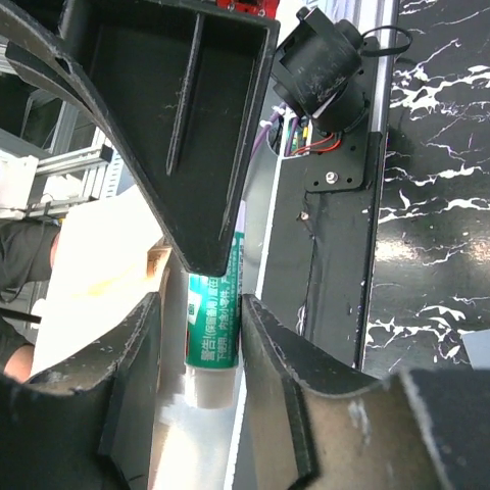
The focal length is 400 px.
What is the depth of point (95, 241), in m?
0.666
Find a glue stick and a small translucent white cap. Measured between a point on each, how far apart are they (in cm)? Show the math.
Glue stick: at (214, 296), depth ≈ 13.5 cm
Small translucent white cap: at (207, 387), depth ≈ 13.6 cm
Offset across the image ≈ 3.1 cm
Depth offset = 13.6 - 13.5 = 0.1 cm
Total distance = sqrt(offset across the image^2 + depth offset^2) = sqrt(3.1^2 + 0.1^2) = 3.1 cm
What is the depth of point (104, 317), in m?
0.616
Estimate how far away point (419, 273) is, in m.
0.390
